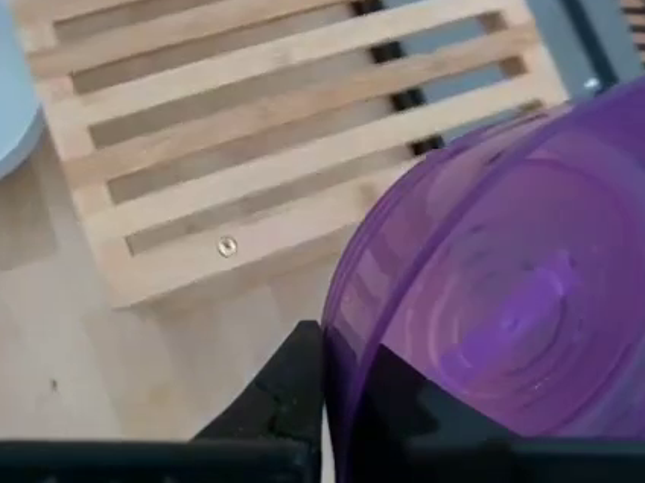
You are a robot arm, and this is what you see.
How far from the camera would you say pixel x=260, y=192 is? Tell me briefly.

23 cm from the camera.

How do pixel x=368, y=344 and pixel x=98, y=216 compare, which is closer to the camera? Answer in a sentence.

Pixel x=368, y=344 is nearer.

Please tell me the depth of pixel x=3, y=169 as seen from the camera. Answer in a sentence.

Pixel x=3, y=169 sits about 31 cm away.

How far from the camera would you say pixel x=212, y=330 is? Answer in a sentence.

That's 37 cm.

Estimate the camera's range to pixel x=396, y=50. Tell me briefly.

26 cm, roughly.

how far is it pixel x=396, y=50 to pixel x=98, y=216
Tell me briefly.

Just about 17 cm.

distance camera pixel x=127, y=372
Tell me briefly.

About 35 cm.

